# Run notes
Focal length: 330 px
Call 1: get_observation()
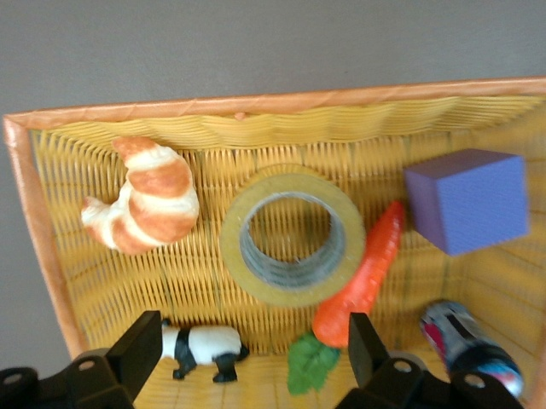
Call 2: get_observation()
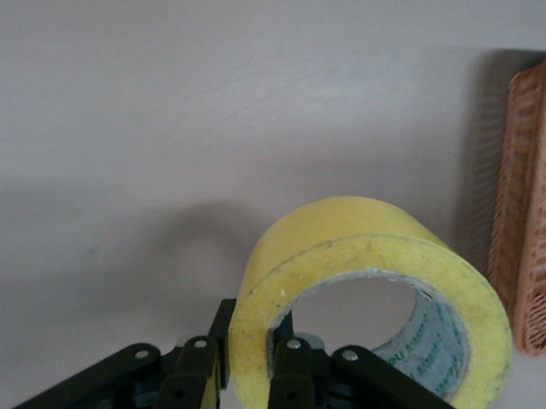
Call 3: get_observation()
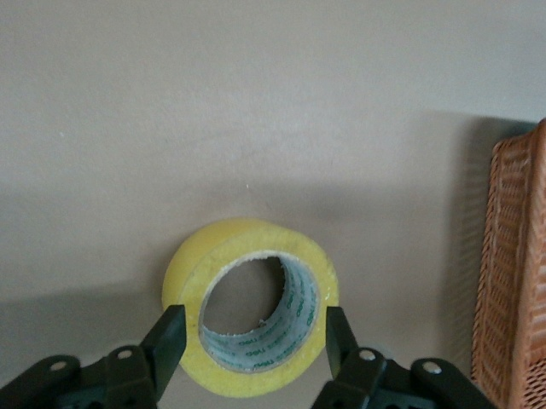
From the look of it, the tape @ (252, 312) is 25.1 cm from the camera.
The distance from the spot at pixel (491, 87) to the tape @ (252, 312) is 32.7 cm.
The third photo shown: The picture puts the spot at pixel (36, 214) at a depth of 18.7 cm.
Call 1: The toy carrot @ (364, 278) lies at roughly 28.4 cm from the camera.
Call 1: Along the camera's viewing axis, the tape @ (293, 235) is 30.9 cm out.
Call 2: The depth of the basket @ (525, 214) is 33.2 cm.
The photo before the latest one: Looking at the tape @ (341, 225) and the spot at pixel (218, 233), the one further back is the spot at pixel (218, 233).
